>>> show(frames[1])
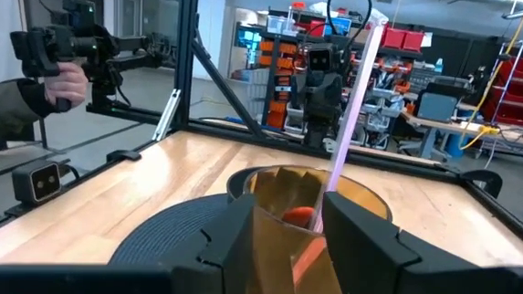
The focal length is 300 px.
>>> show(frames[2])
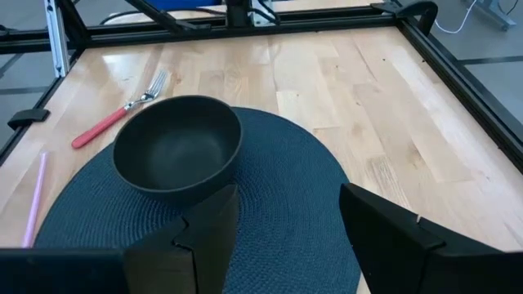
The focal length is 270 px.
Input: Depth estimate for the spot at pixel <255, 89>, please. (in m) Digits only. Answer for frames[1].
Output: 2.99
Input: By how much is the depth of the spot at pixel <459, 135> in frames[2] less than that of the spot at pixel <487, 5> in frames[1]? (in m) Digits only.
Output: 3.88
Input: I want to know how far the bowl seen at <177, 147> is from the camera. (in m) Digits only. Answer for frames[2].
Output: 0.36
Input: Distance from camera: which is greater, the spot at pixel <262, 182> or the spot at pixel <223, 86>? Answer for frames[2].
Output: spot at pixel <223, 86>
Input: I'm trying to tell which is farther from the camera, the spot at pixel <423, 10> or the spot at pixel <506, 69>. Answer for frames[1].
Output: spot at pixel <423, 10>
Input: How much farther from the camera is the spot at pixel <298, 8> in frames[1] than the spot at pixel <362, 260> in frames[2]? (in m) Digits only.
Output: 3.44
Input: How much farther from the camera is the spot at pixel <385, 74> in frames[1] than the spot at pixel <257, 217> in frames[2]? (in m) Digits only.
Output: 1.86
